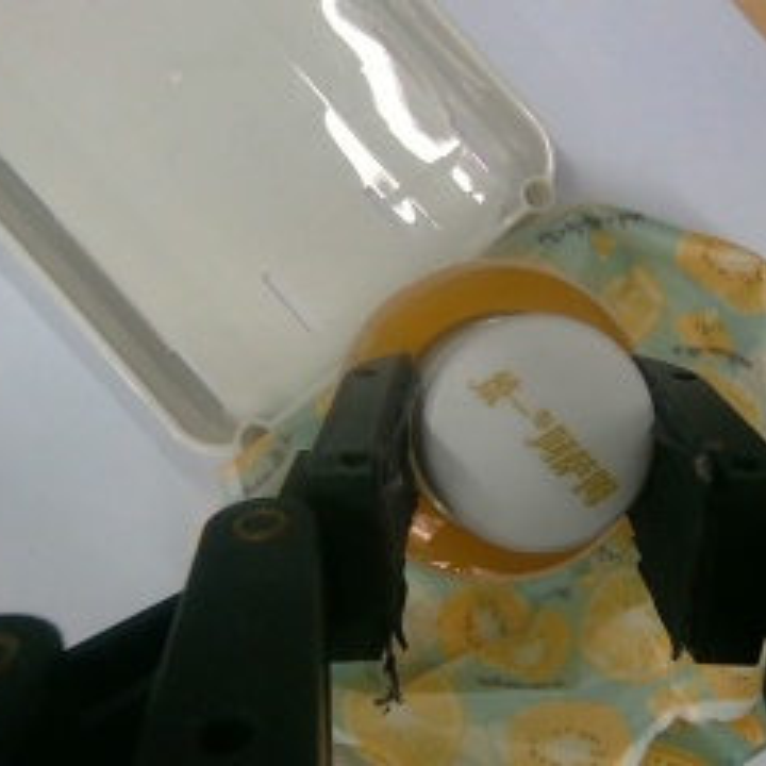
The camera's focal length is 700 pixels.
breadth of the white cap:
0.032m
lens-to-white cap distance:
0.093m
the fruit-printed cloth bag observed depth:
0.260m
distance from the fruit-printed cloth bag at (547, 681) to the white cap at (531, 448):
0.198m
